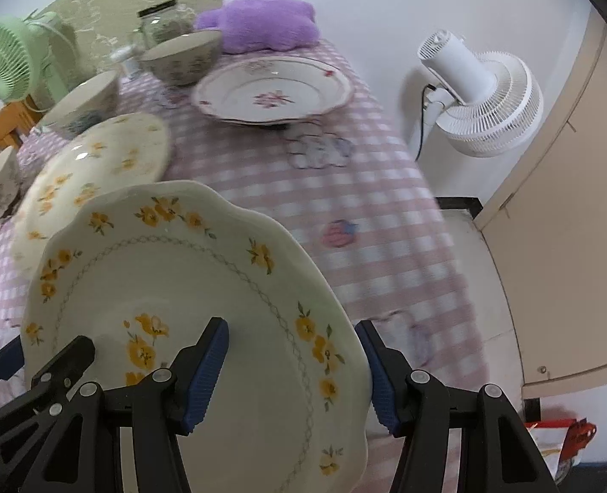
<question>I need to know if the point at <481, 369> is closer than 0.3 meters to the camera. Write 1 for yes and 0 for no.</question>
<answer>1</answer>
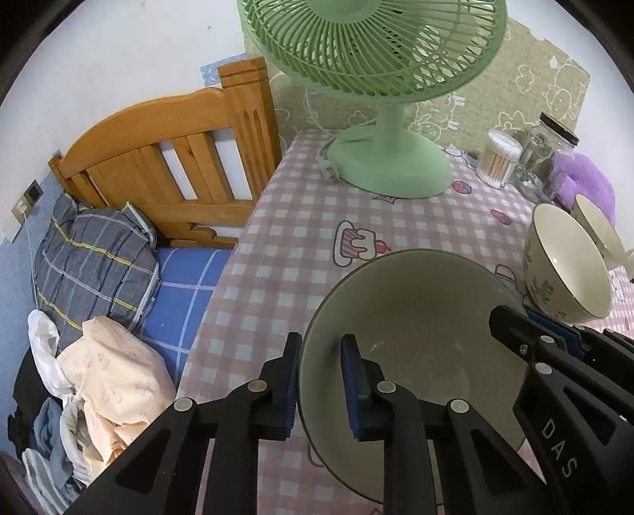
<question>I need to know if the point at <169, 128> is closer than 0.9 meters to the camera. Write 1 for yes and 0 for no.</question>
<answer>1</answer>
